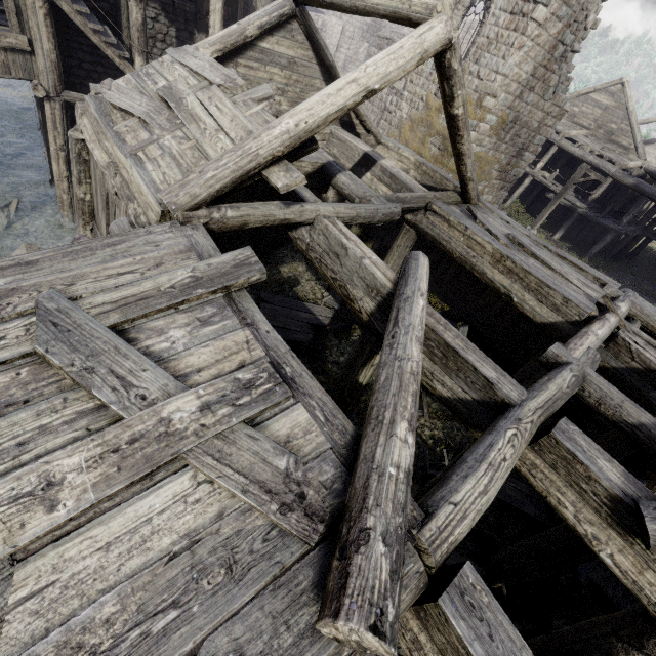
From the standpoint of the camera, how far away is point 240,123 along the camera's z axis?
5.35 m

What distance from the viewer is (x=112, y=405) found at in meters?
2.57

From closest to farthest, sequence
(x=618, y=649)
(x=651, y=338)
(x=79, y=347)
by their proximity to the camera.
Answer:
(x=79, y=347) < (x=618, y=649) < (x=651, y=338)

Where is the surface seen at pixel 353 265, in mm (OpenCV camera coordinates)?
(411, -1015, 5367)

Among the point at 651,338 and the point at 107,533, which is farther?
the point at 651,338

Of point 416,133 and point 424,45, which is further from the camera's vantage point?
point 416,133

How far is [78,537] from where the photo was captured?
2121 millimetres

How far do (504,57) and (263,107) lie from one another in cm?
1276

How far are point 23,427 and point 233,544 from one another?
1789mm

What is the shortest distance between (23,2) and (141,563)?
13402 millimetres

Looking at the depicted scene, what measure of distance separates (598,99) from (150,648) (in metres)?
32.6

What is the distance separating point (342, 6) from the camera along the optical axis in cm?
654

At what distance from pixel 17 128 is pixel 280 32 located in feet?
51.6

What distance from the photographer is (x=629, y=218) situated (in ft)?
64.0

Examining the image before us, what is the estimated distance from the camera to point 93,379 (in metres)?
2.67

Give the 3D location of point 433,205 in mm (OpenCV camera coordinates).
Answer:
(2663, -3104, 8312)

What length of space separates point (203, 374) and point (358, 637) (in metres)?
2.17

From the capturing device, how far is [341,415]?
9.95ft

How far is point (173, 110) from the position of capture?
19.2 ft

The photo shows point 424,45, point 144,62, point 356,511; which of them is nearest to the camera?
point 356,511

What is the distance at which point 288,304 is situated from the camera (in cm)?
1026

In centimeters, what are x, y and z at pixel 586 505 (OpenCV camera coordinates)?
(290, 200, 368)

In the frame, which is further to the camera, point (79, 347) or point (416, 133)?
point (416, 133)
